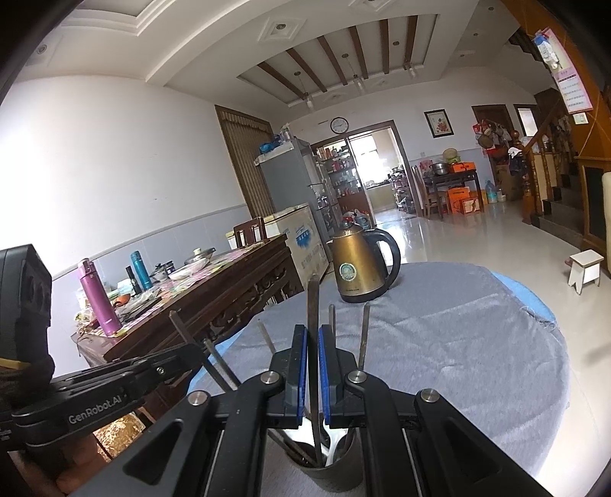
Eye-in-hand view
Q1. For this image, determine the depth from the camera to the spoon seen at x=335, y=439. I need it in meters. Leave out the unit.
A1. 0.20

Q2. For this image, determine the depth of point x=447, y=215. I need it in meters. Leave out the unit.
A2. 3.62

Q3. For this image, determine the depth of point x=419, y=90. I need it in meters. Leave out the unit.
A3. 3.23

